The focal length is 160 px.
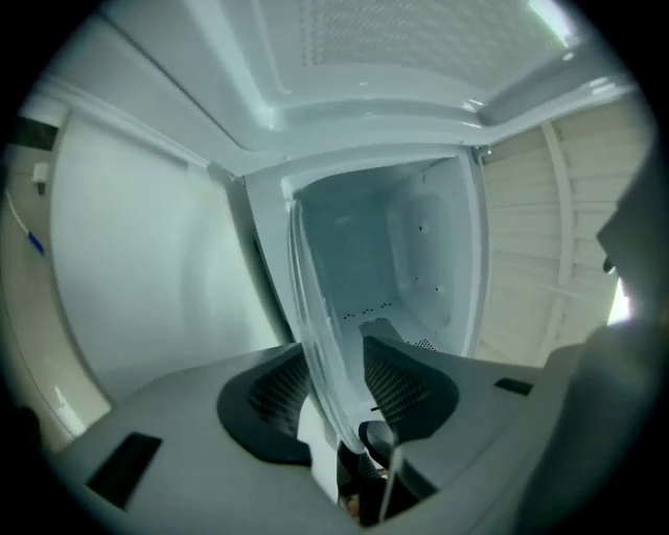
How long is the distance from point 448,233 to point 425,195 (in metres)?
0.07

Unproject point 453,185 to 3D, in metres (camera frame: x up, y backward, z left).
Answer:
(0.093, -0.148, -0.135)

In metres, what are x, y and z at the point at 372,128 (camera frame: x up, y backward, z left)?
(0.080, -0.073, -0.021)

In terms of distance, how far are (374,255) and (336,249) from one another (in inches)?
3.74

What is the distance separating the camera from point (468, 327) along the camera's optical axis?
0.620 feet

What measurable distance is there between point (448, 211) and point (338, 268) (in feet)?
0.85

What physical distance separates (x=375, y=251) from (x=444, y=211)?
7.84 inches

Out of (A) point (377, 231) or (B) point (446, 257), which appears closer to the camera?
(B) point (446, 257)

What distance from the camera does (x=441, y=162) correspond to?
14.6 cm

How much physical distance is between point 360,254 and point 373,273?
0.06 m

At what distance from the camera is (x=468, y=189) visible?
128 mm

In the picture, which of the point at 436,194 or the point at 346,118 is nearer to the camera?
the point at 346,118

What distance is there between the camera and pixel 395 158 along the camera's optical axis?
11.5 cm

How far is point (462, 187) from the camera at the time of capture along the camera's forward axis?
5.30 inches

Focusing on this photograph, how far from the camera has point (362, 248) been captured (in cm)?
36.8

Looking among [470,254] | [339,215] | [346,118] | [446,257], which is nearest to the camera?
[346,118]

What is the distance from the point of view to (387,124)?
0.235 feet

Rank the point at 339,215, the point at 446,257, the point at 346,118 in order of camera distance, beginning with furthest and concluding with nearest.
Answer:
the point at 339,215
the point at 446,257
the point at 346,118

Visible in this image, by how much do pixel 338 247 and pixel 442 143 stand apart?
281 millimetres

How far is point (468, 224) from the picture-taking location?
149 millimetres

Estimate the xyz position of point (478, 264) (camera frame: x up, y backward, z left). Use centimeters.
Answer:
(0.0, -15.4, -17.2)

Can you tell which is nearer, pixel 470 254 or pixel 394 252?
pixel 470 254

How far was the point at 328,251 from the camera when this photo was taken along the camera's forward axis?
0.36 m
